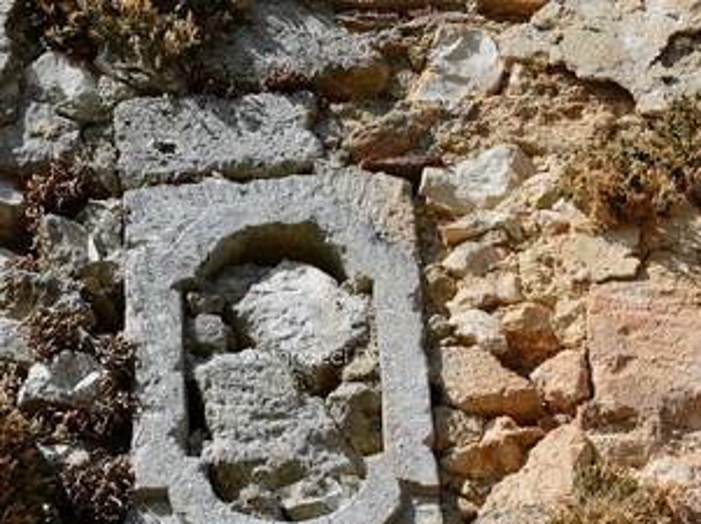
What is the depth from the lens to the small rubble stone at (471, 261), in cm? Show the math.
Edges: (442, 262), (500, 255)
Real size parallel to the image plane ≈ 17.5 cm
Apparent size = √((500 - 442)² + (262 - 255)²) = 58 px
Focal length ≈ 1880 px
Distance = focal length · real size / apparent size = 1880 · 17.5 / 58 = 567.2 cm
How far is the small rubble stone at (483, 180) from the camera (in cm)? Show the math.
Edges: (421, 198), (532, 163)
Real size parallel to the image plane ≈ 36.0 cm
Apparent size = √((532 - 421)² + (198 - 163)²) = 116 px
Distance = focal length · real size / apparent size = 1880 · 36.0 / 116 = 583.4 cm
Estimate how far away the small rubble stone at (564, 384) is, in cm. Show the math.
Edges: (532, 383), (585, 351)
Real size parallel to the image plane ≈ 17.7 cm
Apparent size = √((585 - 532)² + (383 - 351)²) = 62 px
Distance = focal length · real size / apparent size = 1880 · 17.7 / 62 = 536.7 cm
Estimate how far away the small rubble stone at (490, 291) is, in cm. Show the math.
Edges: (448, 305), (522, 288)
Real size parallel to the image plane ≈ 22.5 cm
Apparent size = √((522 - 448)² + (305 - 288)²) = 76 px
Distance = focal length · real size / apparent size = 1880 · 22.5 / 76 = 556.6 cm
